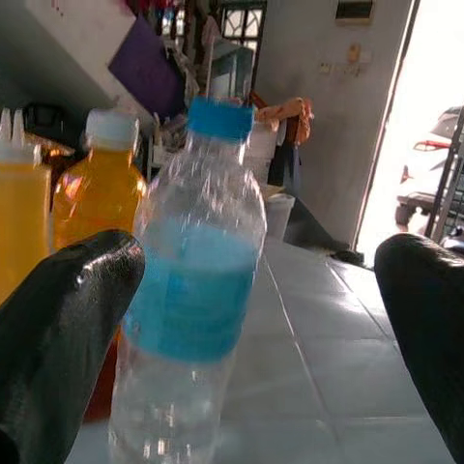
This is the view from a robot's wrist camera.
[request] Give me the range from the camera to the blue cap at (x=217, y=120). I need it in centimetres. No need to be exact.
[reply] 17 centimetres
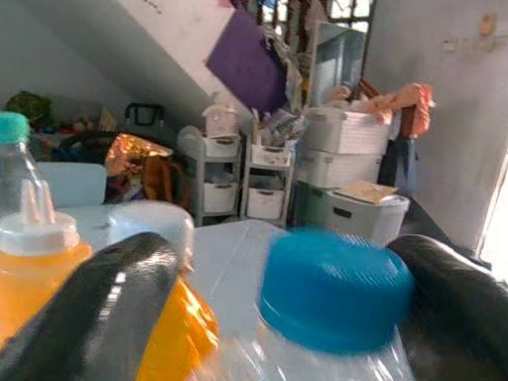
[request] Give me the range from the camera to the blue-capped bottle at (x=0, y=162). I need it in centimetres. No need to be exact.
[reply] 24 centimetres
